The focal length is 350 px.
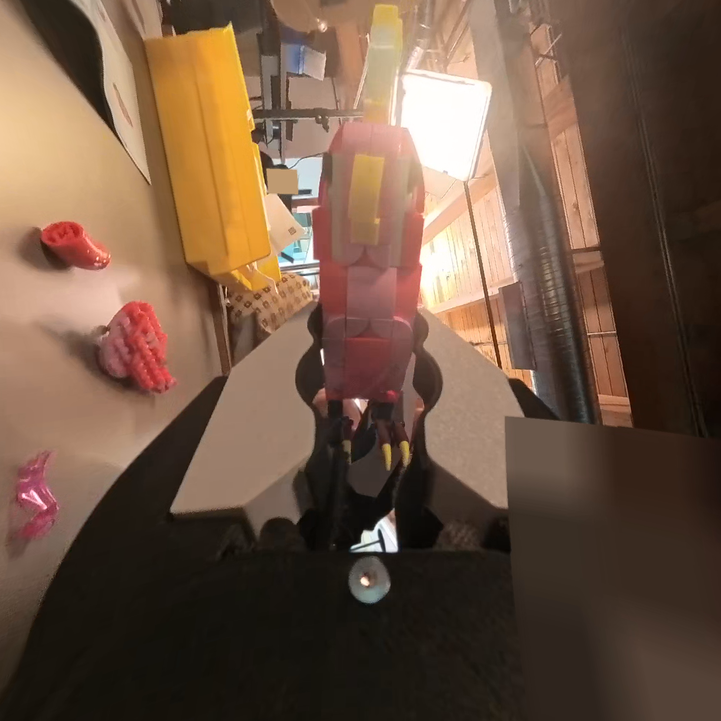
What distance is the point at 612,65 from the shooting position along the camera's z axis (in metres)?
2.02

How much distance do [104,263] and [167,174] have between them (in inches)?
11.90

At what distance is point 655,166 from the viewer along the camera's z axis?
6.901ft

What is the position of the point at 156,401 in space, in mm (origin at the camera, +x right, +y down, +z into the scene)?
(-147, 29, 261)

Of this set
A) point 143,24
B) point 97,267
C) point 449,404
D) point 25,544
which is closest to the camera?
point 449,404

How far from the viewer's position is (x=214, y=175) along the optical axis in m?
0.42

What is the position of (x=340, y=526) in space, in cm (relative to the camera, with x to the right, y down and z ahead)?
(-1.2, 10.2, 22.2)

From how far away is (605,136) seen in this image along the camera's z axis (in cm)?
210.6

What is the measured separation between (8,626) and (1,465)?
4.7 cm

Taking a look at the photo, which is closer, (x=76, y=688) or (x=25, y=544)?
(x=76, y=688)

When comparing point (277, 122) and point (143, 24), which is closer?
point (143, 24)

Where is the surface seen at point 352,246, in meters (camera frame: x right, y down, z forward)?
(-0.002, -0.035, 0.105)

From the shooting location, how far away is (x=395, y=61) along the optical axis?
0.337 feet

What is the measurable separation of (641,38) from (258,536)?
10.625 feet

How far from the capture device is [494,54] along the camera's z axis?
2.41 metres

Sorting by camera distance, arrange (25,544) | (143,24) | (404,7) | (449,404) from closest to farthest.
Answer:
(449,404)
(25,544)
(143,24)
(404,7)

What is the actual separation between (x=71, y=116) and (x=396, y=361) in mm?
234

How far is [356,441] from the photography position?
198 mm

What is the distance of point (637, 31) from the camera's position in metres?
1.95

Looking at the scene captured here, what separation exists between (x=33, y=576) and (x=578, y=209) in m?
3.75

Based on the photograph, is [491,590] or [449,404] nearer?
[491,590]

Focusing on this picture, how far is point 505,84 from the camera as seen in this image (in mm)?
2355

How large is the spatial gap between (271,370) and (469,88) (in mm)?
932
